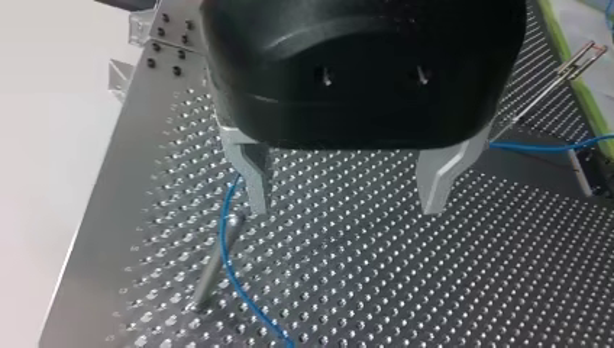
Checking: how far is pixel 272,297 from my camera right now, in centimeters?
Roughly 42.1cm from the viewpoint.
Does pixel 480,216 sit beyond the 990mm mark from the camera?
nope
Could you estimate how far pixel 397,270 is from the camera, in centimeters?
It's roughly 49.7cm from the lens.
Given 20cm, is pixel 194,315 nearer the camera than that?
nope
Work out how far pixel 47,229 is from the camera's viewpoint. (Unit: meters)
The depth is 0.383m.
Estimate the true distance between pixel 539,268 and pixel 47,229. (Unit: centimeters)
Around 56.7cm.
